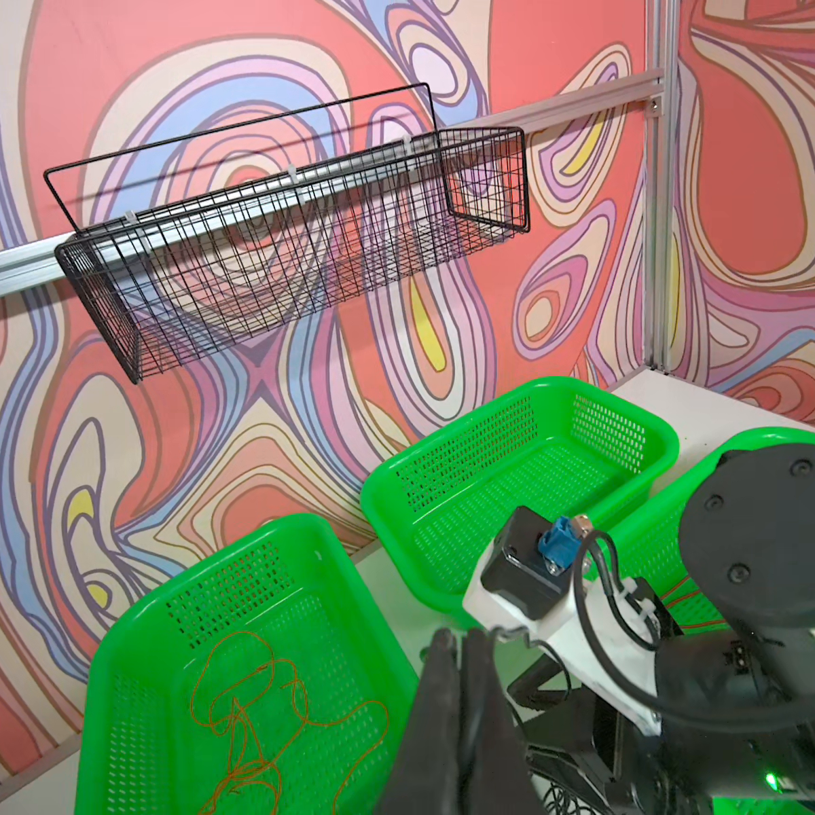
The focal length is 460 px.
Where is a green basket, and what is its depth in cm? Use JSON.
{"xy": [557, 451], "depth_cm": 73.0}
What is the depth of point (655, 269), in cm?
83.8
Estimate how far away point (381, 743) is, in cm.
44.2
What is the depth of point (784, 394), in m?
0.745
